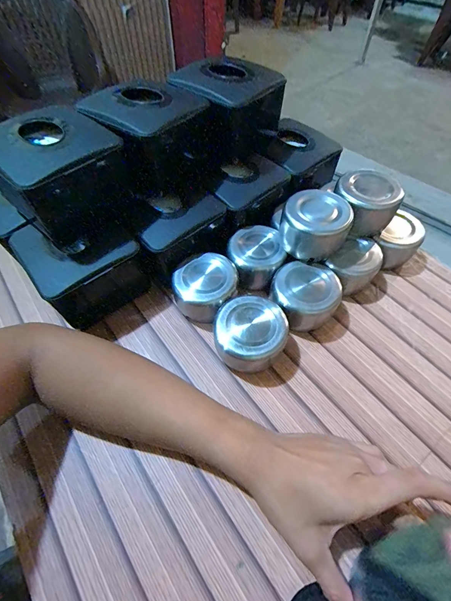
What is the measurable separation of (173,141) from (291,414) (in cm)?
35.3

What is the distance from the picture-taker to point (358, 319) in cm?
38.6

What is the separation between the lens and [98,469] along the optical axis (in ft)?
0.950

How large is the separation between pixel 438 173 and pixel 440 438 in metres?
2.129

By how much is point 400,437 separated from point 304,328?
5.81 inches

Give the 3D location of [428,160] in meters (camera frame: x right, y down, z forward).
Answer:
(1.328, -0.912, 1.946)

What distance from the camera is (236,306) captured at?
335 millimetres

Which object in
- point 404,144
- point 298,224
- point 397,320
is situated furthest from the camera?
point 404,144

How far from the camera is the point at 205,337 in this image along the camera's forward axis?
367 mm

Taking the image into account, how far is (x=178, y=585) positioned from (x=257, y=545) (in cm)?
7.2

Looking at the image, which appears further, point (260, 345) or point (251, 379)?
point (251, 379)

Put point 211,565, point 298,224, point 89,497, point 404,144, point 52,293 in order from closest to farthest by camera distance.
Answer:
point 211,565, point 89,497, point 52,293, point 298,224, point 404,144

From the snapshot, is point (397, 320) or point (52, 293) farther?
point (397, 320)

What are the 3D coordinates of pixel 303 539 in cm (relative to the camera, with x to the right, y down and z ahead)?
(6.0, 18.4, 22.7)

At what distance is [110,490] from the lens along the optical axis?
280 millimetres

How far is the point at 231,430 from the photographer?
10.18 inches

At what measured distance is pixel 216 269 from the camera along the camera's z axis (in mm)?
355

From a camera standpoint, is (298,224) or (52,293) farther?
(298,224)

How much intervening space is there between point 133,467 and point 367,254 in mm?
365

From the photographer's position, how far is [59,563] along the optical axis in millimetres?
255

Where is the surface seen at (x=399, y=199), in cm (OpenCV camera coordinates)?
(21.7, -12.6, 37.0)

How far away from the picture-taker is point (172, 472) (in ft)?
0.948

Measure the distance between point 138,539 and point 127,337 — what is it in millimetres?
205
